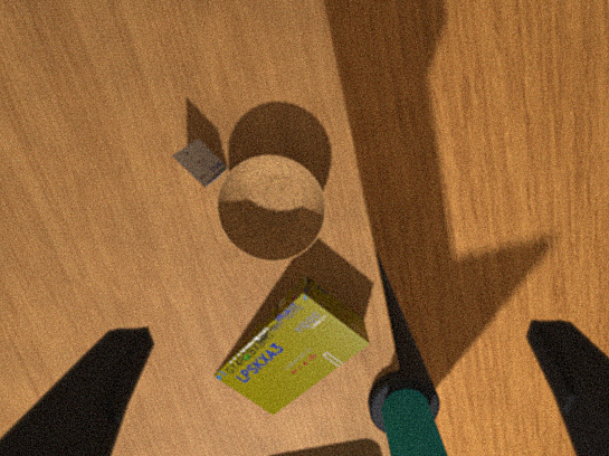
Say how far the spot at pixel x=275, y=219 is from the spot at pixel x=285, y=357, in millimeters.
159
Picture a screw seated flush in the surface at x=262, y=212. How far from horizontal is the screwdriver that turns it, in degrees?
89
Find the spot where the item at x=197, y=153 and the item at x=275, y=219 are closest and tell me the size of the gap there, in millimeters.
12
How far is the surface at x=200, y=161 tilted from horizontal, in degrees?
72
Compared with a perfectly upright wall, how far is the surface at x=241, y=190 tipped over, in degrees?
42
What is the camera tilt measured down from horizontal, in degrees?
75
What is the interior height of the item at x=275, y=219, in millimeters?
46
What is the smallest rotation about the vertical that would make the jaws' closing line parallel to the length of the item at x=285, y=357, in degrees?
48
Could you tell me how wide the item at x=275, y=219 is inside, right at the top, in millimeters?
104
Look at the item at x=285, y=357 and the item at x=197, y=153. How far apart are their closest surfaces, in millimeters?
142
